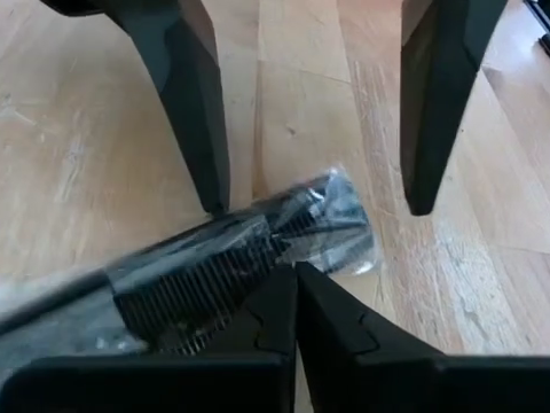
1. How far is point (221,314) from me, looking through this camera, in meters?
Approximately 0.12 m.
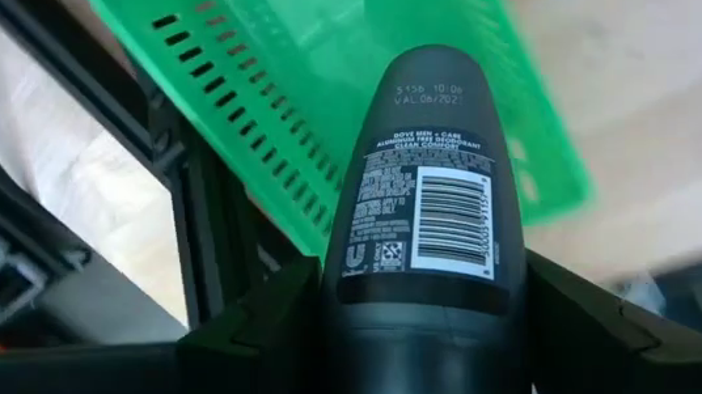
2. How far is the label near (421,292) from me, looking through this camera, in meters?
Approximately 0.07 m.
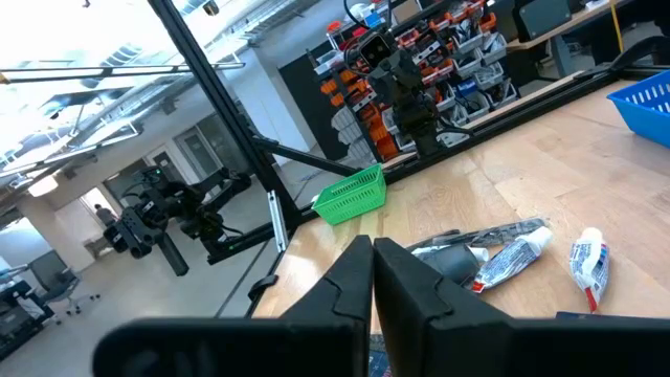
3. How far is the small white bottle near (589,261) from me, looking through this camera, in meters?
Approximately 0.29 m.
